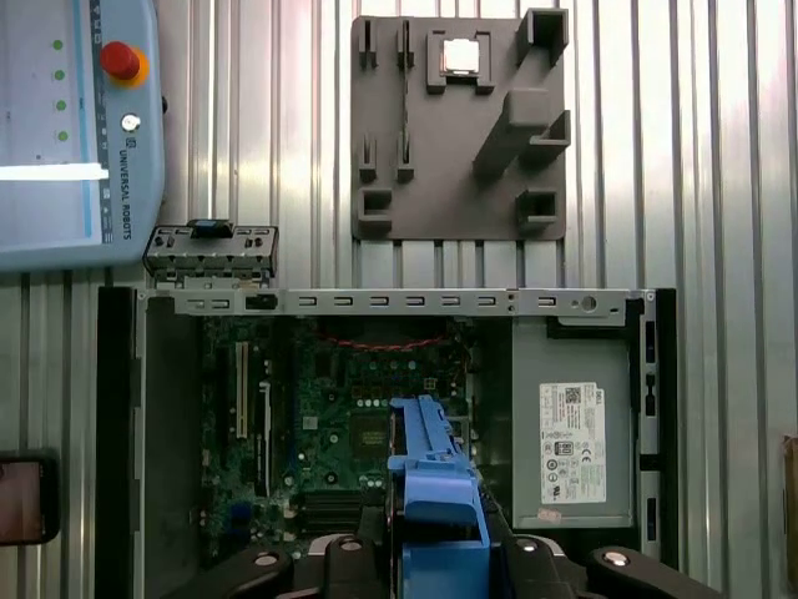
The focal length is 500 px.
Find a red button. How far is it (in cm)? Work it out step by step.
Pixel: (117, 56)
Edges: (108, 73), (131, 49)
Apparent size = √((131 − 108)² + (73 − 49)²) = 33 px
True size ≈ 2.9 cm
Distance = focal length × true size ÷ apparent size = 500 × 2.9 ÷ 33 = 43.9 cm
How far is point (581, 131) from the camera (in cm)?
48.5
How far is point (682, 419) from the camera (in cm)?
47.8
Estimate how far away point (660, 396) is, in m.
0.310
